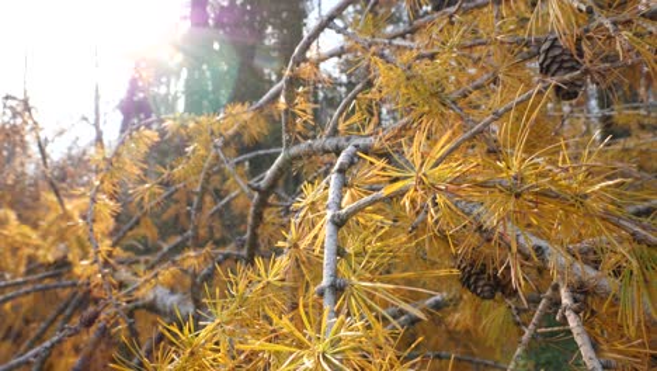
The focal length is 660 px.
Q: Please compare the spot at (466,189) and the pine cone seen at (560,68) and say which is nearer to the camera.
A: spot at (466,189)
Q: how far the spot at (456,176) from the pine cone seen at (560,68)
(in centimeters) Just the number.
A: 14.7
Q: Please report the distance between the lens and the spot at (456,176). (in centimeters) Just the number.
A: 21.3
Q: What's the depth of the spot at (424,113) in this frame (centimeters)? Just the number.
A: 32.5
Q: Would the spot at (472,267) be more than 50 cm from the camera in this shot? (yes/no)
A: No
